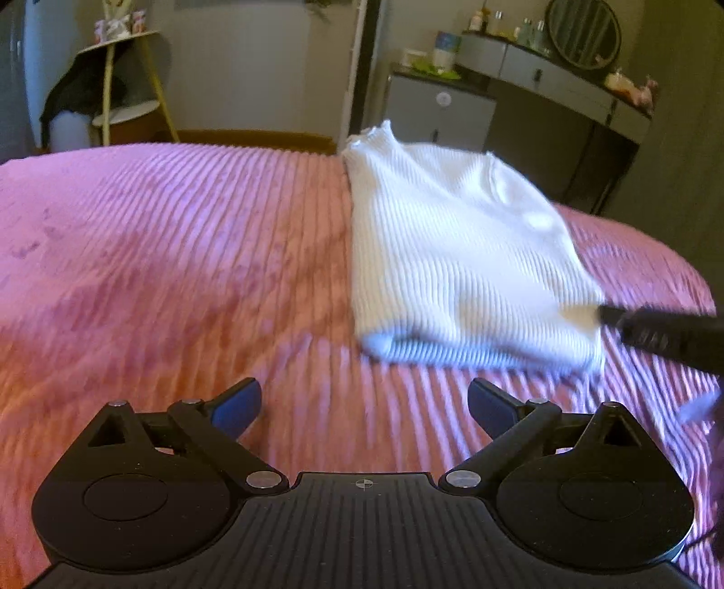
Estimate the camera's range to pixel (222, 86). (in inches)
54.9 inches.
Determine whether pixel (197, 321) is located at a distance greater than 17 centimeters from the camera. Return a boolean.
True
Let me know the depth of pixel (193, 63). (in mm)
1276 millimeters.
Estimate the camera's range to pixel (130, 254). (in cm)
25.4 centimeters.
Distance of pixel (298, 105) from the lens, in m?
1.497 meters.
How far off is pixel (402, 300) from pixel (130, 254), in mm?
242 millimeters.
